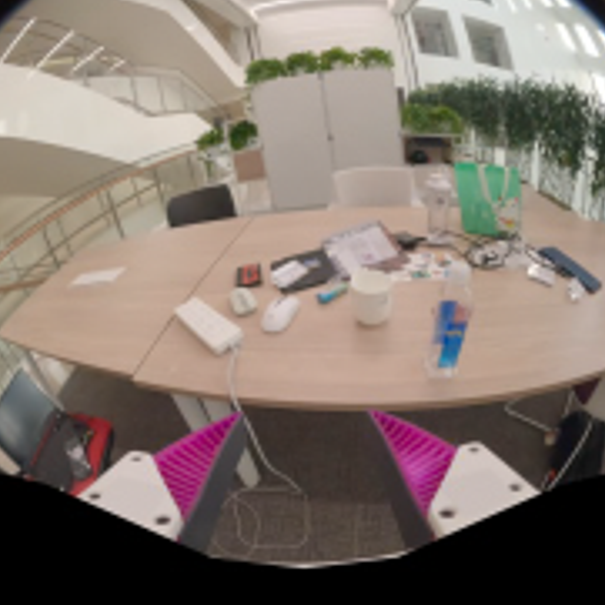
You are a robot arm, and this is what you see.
the white cup at (369, 295) distance from lens - 555 mm.
the spot at pixel (255, 218) z-depth - 1340 mm.
camera distance difference the spot at pixel (125, 228) vs the blue bottle at (452, 335) - 3171 mm.
distance from camera to the table at (132, 339) - 698 mm.
the table at (132, 339) distance from the blue bottle at (452, 335) - 759 mm.
